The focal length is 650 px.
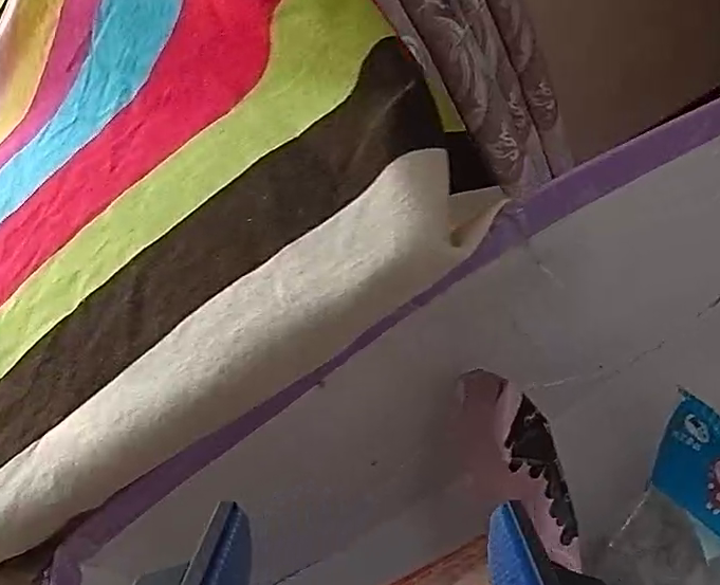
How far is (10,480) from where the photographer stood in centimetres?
19.1

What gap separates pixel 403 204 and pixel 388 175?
12 mm

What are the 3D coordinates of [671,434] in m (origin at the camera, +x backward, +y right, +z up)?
(-0.206, 0.110, -0.048)

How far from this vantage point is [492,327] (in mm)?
219

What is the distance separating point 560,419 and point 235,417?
150mm

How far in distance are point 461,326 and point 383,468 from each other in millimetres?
72

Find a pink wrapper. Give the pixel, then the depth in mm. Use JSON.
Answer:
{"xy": [514, 439], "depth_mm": 203}

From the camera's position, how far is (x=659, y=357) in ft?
0.857

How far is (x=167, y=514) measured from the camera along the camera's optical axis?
0.692 feet

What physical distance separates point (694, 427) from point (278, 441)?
0.145 meters

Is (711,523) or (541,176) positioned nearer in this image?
(711,523)

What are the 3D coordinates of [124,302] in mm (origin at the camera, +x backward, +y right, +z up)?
(-211, -80, -2)

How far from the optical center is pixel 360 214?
18.2 cm

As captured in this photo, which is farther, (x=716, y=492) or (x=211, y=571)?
(x=716, y=492)

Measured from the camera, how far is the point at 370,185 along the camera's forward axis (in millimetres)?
185

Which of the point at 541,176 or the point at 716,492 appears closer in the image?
the point at 716,492

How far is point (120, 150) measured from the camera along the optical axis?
0.897ft

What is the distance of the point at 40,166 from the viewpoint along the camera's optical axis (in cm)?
31.2
